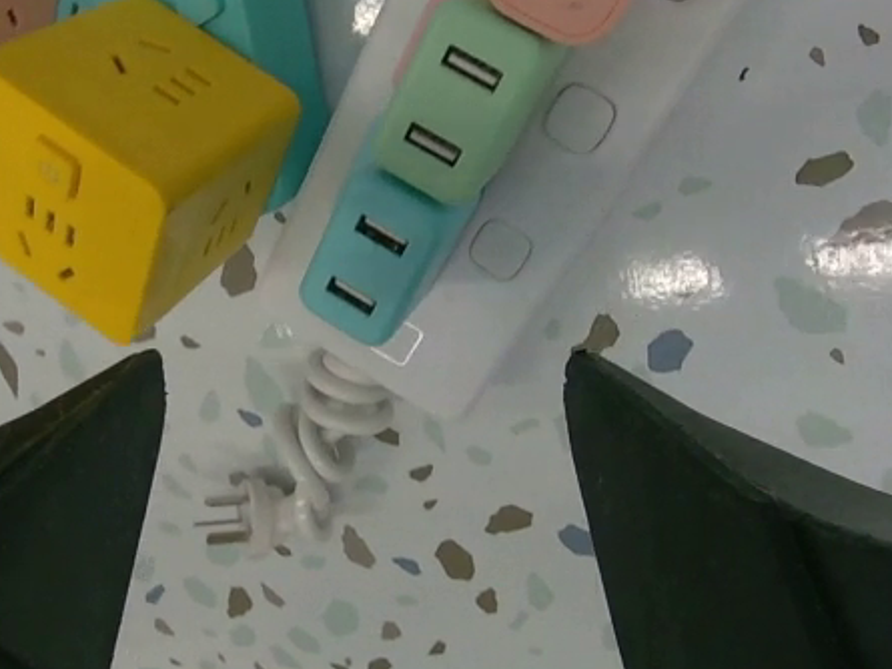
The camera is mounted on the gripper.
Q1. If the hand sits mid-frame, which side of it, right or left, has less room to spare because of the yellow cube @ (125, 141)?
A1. Left

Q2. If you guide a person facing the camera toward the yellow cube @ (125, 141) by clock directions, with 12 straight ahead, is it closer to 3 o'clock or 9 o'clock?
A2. 3 o'clock

